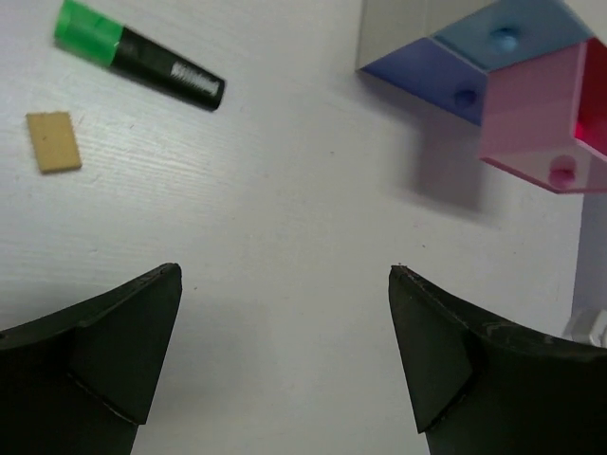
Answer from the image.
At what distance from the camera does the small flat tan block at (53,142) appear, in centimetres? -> 21.4 centimetres
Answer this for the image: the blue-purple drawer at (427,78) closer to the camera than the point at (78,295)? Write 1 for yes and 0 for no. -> 0
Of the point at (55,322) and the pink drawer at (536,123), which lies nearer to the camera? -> The point at (55,322)
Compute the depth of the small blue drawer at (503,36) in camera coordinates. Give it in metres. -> 0.257 metres
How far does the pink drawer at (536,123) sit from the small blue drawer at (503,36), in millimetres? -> 68 millimetres
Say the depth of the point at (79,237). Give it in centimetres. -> 23.2 centimetres
